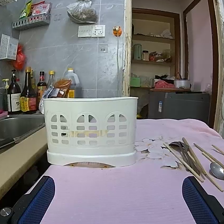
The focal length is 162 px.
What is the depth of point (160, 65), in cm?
217.0
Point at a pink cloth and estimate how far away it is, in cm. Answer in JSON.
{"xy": [116, 218], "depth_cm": 17.1}
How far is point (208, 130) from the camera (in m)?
0.531
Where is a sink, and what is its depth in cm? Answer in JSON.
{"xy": [10, 127], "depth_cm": 72.7}
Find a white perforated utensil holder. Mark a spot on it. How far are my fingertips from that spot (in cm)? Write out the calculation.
Where the fingertips would meet: at (116, 174), depth ≈ 13.1 cm
White perforated utensil holder: at (91, 131), depth ≈ 28.6 cm
Forward = object depth - fingertip depth = 28.6 - 13.1 = 15.5 cm
Right of the fingertips ≈ -4.5 cm
Down from the fingertips ≈ -3.6 cm
Total distance = sqrt(forward^2 + right^2 + down^2) = sqrt(15.5^2 + (-4.5)^2 + (-3.6)^2) = 16.5 cm
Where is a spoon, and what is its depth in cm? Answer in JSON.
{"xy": [218, 172], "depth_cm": 25.9}
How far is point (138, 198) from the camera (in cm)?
21.1
